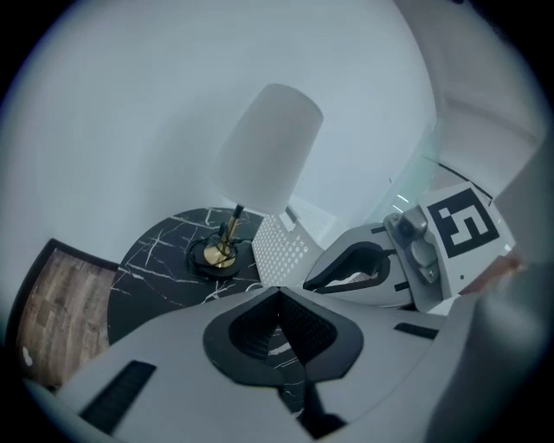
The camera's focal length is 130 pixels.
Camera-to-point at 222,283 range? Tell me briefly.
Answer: The point at 222,283 sits about 28.1 centimeters away.
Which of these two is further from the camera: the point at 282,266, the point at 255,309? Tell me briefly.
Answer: I think the point at 282,266.
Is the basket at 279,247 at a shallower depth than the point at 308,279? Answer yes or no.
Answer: No
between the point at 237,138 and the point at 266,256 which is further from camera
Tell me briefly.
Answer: It would be the point at 266,256.
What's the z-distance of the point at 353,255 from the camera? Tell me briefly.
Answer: The point at 353,255 sits about 13.5 centimeters away.
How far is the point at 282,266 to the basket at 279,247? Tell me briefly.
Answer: Somewhere around 4.5 centimeters.
